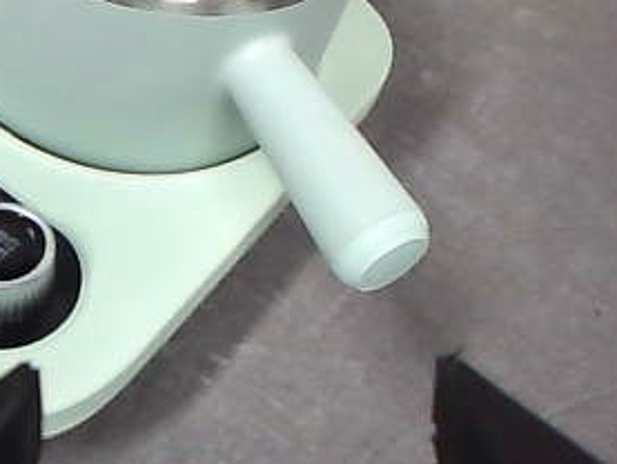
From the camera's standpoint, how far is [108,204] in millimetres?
348

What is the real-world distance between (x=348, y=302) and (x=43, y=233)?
152 millimetres

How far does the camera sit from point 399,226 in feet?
0.95

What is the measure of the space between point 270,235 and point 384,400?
8.4 centimetres

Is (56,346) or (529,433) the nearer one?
(529,433)

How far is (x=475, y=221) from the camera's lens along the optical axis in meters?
0.47

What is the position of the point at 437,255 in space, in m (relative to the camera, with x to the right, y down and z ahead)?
(0.057, 0.010, 0.449)

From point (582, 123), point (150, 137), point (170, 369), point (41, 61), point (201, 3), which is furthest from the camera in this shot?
point (582, 123)

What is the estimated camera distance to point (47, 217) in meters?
0.34

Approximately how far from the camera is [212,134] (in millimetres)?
350

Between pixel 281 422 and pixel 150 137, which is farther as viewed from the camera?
pixel 281 422

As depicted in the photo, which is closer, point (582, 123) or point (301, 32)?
point (301, 32)

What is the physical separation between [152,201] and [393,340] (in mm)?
122

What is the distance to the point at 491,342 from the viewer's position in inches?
16.95

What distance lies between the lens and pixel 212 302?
403 millimetres

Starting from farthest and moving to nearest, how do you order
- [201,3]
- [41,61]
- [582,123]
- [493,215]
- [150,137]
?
[582,123] > [493,215] > [150,137] > [41,61] > [201,3]

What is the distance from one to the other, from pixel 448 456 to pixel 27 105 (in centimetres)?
25.7

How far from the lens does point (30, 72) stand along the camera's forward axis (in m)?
0.33

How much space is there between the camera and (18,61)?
32.3 cm

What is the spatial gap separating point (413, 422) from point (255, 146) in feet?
0.40

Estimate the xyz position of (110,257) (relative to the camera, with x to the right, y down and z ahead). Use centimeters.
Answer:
(-6.7, 0.9, 33.6)

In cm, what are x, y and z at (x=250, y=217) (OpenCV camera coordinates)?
(-2.1, -0.5, 36.2)

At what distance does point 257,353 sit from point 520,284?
0.13m
